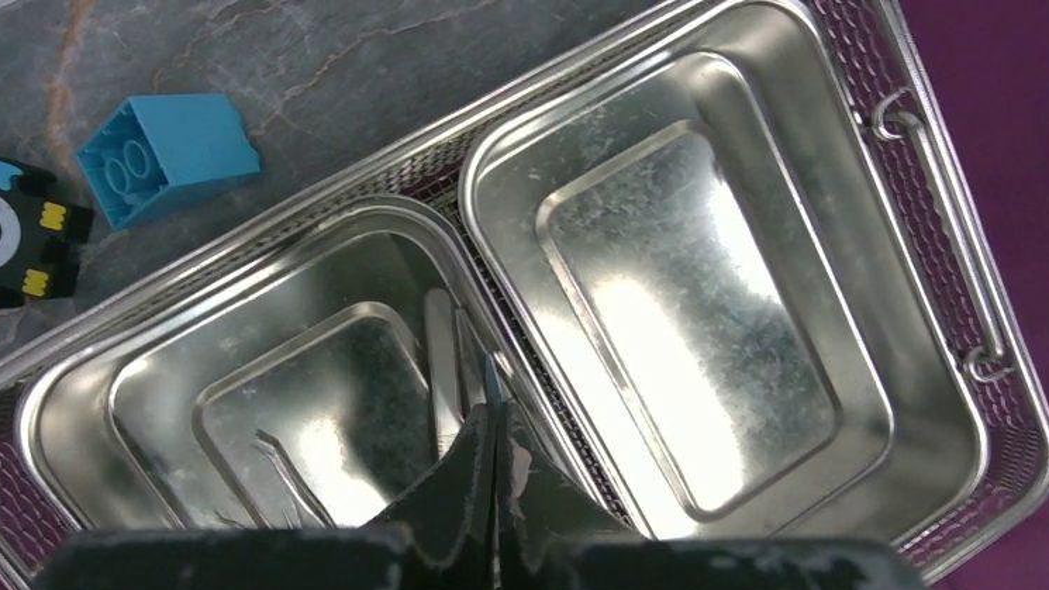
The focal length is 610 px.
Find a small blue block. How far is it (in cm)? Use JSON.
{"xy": [168, 154], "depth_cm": 20.7}
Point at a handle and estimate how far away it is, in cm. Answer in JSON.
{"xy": [960, 217], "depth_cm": 23.3}
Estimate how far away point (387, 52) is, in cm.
25.3
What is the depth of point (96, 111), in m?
0.233
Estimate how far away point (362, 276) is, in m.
0.255
